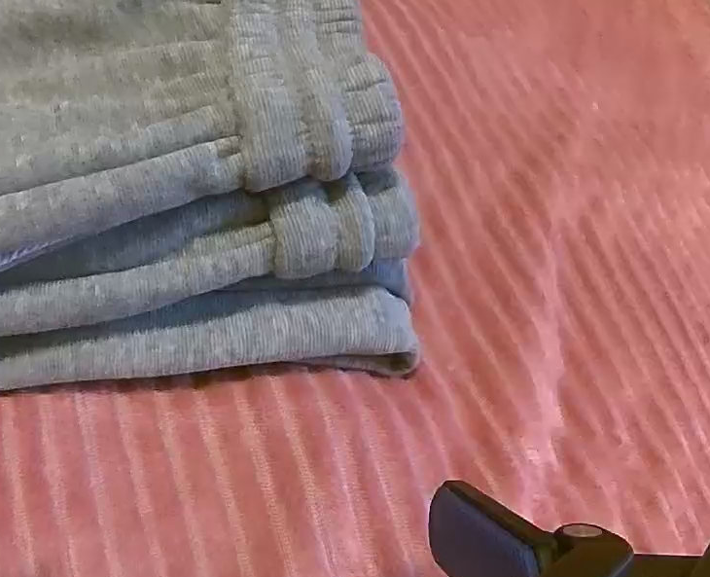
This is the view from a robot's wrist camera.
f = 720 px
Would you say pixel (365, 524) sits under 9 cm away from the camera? No
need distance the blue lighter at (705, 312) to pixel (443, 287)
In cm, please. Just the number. Not found
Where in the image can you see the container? Not in frame
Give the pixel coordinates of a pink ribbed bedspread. (627, 240)
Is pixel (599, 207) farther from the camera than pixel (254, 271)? Yes
